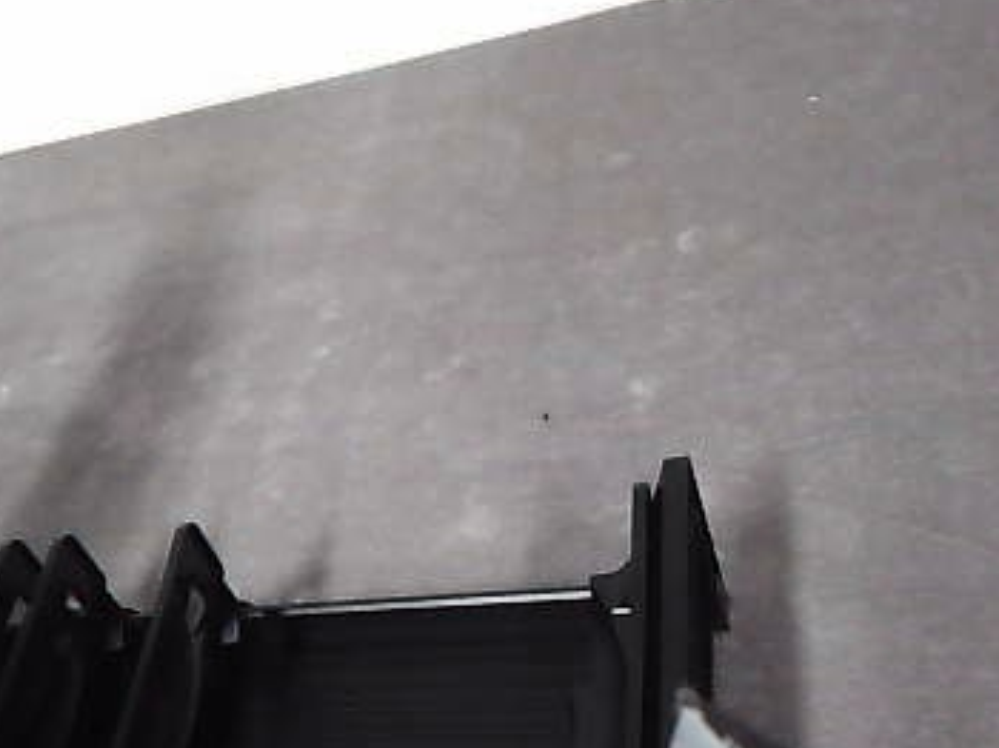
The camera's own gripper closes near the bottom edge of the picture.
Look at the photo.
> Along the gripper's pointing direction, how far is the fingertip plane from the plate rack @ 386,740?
I'd say 0.267 m.
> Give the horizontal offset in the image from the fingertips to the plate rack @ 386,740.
0.023 m to the right or so.
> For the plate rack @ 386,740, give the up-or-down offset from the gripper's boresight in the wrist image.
Approximately 0.174 m down.
